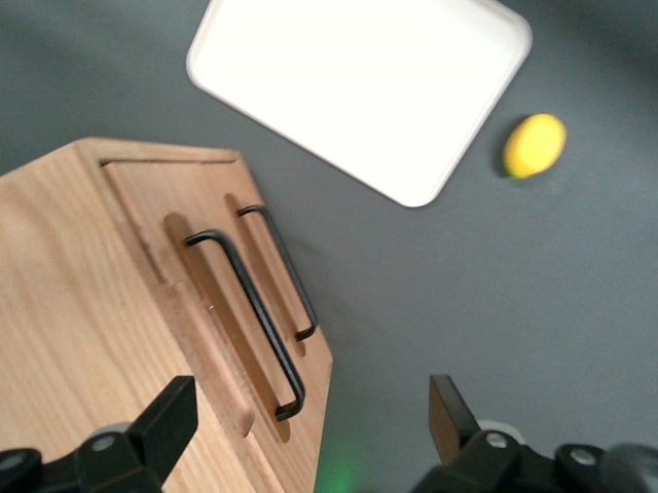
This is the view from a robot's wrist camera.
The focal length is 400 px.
Straight-line range from the fingertips to the black bar handle at 289,410: 18.5 centimetres.
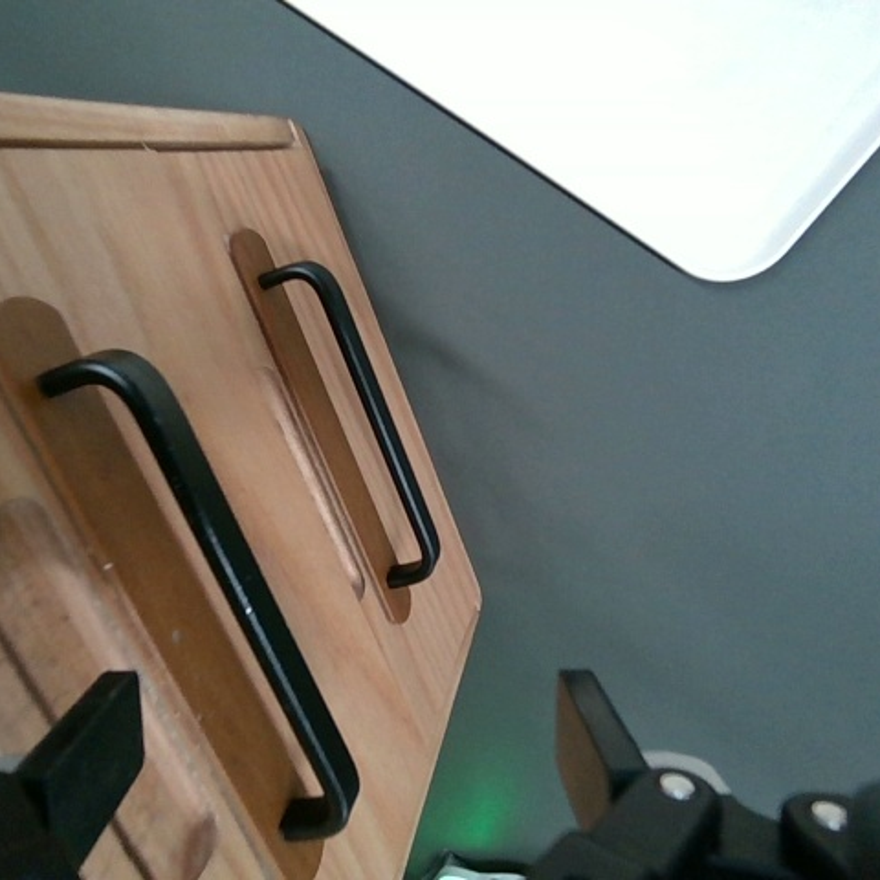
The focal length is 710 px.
Straight-line range from the fingertips to the black handle at 127,374: 9.4 centimetres.
